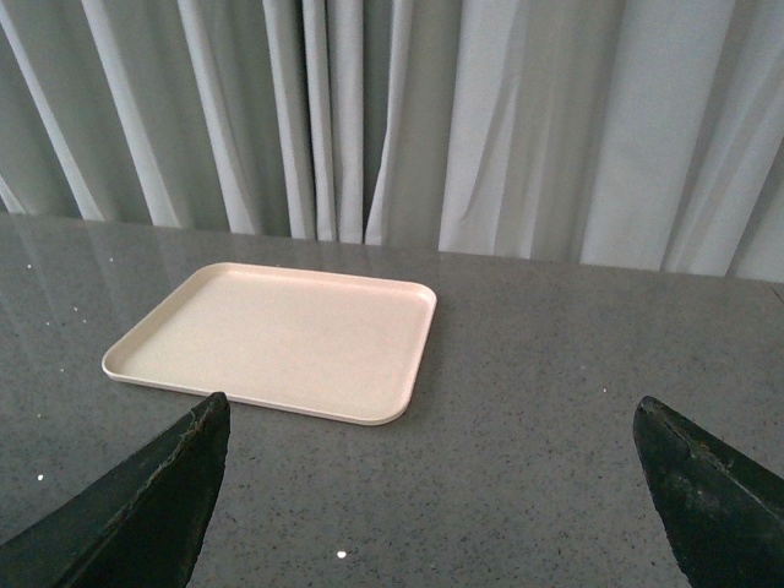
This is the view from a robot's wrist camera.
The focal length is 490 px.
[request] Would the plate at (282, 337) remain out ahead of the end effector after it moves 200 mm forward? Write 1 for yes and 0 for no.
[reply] 1
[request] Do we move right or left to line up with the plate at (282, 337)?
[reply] left
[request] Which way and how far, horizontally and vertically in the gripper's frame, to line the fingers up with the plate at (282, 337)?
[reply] 128 mm left and 229 mm down
